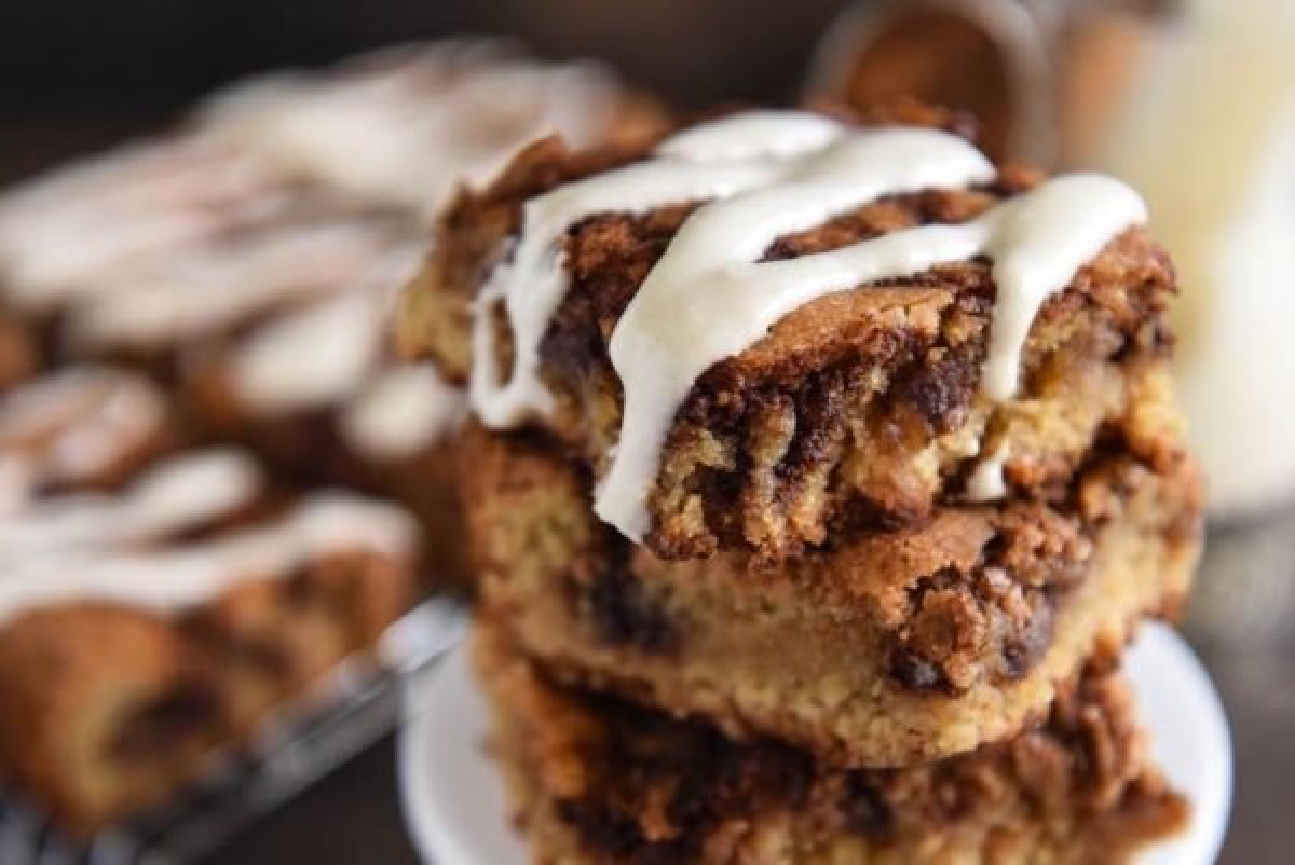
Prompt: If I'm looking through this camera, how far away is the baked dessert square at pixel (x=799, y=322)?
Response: About 19.8 centimeters.

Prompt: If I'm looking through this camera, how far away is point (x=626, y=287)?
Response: About 20.5 centimeters.

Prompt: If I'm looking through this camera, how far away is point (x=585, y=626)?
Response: About 22.8 centimeters.

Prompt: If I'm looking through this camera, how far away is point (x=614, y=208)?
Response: About 21.6 centimeters.

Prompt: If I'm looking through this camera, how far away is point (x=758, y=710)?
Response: About 21.9 centimeters.

